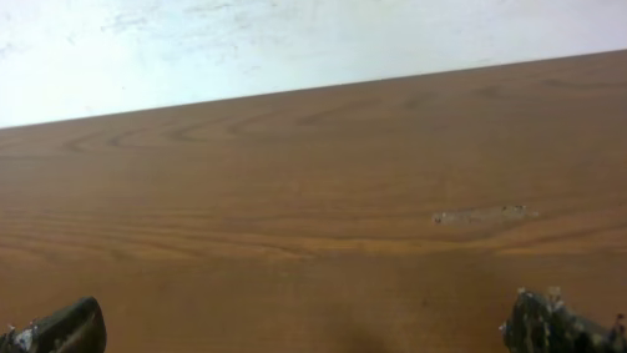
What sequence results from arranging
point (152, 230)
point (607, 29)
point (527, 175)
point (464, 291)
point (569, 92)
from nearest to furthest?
point (464, 291)
point (527, 175)
point (152, 230)
point (569, 92)
point (607, 29)

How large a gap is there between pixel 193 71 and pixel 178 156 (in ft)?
0.557

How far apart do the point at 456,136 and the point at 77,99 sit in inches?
24.65

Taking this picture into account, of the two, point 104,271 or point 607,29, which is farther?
point 607,29

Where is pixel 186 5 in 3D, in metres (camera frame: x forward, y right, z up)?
(0.570, -0.180, 0.241)

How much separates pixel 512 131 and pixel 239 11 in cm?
38.4

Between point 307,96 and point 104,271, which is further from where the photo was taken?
point 307,96

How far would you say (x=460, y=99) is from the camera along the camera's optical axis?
0.504 meters

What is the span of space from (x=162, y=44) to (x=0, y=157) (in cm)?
33.7

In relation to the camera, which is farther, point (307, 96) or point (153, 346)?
point (307, 96)

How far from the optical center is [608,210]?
1.047ft

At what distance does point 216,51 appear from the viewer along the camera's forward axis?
23.68 inches

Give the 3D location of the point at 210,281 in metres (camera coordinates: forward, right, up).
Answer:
(0.336, -0.088, -0.088)

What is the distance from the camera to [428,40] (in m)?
0.545

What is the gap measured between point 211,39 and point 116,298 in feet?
1.309

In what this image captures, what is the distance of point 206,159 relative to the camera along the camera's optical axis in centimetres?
50.6

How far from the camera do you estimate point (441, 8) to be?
0.521 metres

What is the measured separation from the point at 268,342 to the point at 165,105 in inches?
19.95

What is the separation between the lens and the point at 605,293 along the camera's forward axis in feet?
0.862

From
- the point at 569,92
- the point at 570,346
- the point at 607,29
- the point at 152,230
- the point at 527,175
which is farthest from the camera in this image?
the point at 607,29

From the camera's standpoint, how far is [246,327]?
0.291 m

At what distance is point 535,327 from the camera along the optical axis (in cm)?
8.5

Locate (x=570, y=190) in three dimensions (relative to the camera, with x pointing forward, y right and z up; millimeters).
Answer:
(345, 215, -12)
